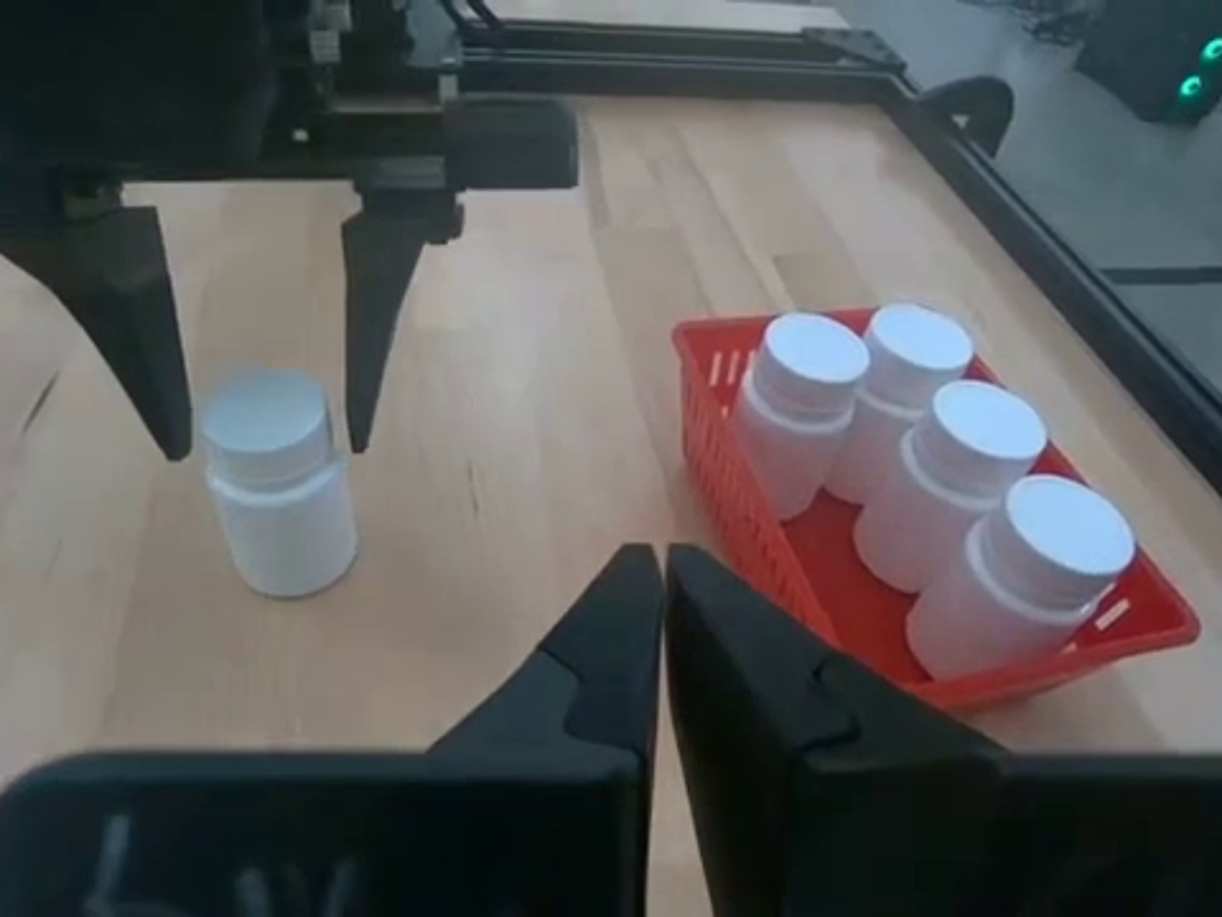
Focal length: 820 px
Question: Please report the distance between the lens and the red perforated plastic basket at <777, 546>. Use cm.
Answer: About 24.6 cm

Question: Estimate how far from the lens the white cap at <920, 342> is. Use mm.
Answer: About 284 mm

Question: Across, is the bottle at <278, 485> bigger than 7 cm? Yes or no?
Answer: No

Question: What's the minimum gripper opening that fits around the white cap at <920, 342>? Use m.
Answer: About 0.034 m

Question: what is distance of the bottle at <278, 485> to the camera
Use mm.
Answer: About 237 mm

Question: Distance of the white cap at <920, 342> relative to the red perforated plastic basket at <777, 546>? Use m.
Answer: About 0.096 m

